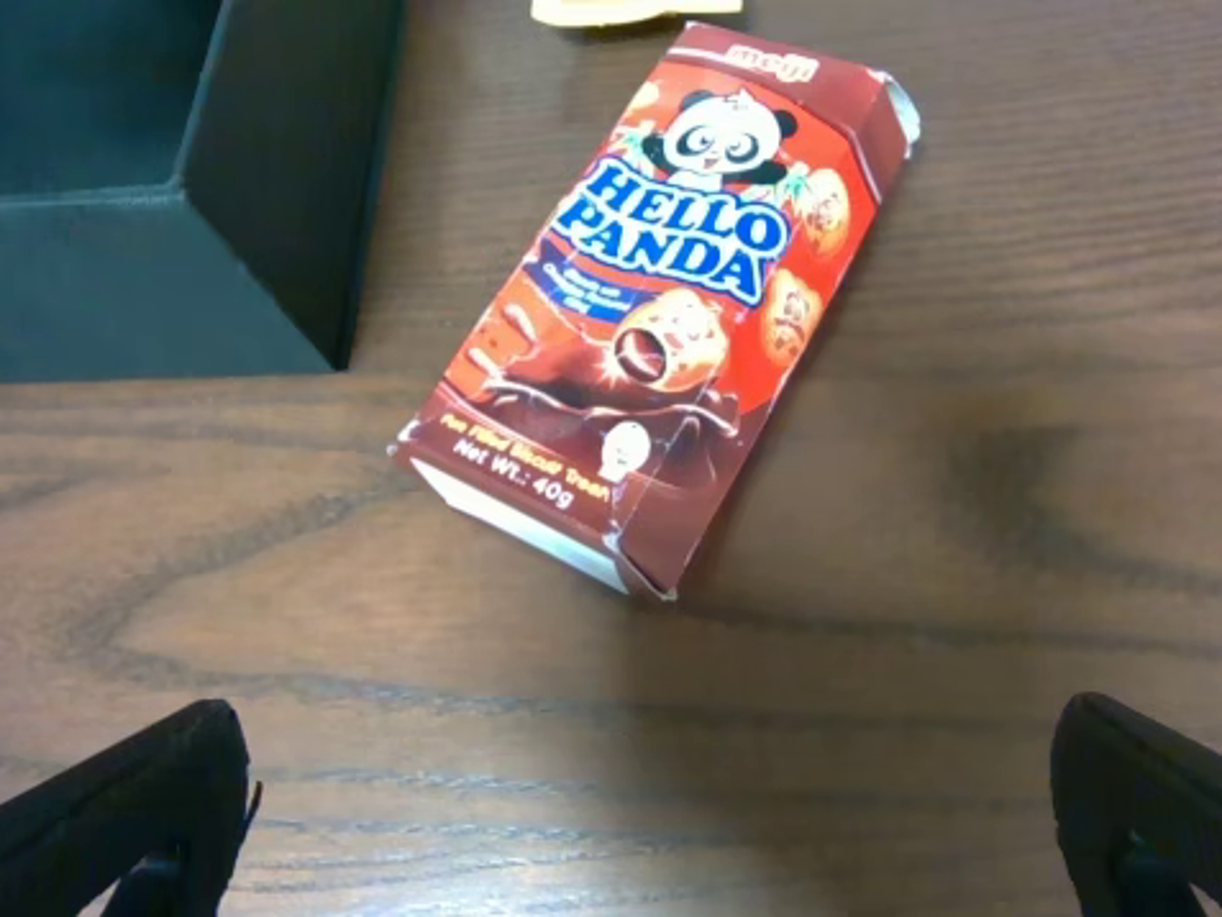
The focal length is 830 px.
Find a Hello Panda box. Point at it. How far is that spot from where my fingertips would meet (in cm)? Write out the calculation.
Where the fingertips would meet: pixel (633, 763), depth ≈ 9.5 cm
Hello Panda box: pixel (577, 436), depth ≈ 17.7 cm
Ahead = object depth - fingertip depth = 17.7 - 9.5 = 8.2 cm
Right of the fingertips ≈ -1.2 cm
Down from the fingertips ≈ -3.9 cm
Straight-line distance = √(ahead² + right² + down²) = √(8.2² + (-1.2)² + (-3.9)²) = 9.2 cm
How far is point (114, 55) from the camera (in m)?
0.293
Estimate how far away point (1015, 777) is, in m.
0.184
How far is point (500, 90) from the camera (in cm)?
27.3
